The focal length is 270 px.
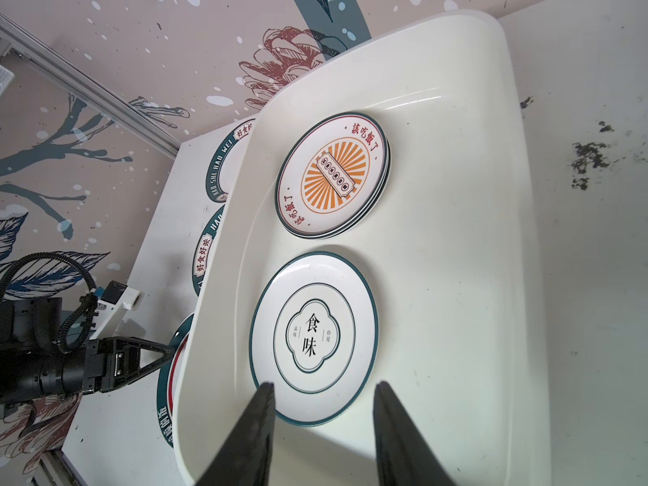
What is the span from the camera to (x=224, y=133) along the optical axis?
25.32 inches

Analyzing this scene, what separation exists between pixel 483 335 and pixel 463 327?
17 mm

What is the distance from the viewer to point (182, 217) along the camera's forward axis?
0.617 metres

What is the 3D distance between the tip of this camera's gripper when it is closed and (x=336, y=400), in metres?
0.219

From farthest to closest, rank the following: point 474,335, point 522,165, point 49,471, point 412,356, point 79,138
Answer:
point 79,138 > point 49,471 > point 412,356 > point 474,335 > point 522,165

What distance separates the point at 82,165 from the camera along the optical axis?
0.640 m

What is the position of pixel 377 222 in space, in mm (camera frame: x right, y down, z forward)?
(66, -24, 338)

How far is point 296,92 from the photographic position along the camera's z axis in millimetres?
399

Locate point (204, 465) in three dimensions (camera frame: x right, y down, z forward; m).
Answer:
(-0.115, 0.201, 0.265)

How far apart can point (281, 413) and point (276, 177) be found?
0.304m

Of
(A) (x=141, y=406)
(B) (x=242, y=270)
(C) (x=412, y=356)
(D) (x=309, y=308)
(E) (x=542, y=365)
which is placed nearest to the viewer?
(E) (x=542, y=365)

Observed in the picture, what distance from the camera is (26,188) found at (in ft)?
1.858

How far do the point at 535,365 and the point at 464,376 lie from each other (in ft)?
0.335

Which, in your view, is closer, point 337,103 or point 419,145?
point 419,145

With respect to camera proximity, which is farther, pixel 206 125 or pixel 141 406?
pixel 206 125

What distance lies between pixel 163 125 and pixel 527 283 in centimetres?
86.2

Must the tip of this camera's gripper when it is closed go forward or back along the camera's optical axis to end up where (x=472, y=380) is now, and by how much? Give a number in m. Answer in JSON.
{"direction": "forward", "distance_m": 0.138}

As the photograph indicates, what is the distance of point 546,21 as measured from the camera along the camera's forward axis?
31.2 centimetres

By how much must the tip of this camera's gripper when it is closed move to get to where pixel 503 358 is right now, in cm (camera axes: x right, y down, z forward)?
(14.8, 3.9, 13.2)

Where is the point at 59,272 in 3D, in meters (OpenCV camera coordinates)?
(-0.593, 0.062, 0.609)

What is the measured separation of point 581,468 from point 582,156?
23.2cm

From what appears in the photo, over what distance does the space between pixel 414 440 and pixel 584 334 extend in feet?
0.730

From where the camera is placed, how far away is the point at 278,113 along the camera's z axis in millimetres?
415

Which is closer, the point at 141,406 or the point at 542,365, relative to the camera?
the point at 542,365

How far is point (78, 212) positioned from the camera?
63.5 centimetres

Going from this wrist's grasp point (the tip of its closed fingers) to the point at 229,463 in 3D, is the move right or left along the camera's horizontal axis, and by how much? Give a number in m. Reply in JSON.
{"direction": "left", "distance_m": 0.022}

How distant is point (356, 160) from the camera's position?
14.57 inches
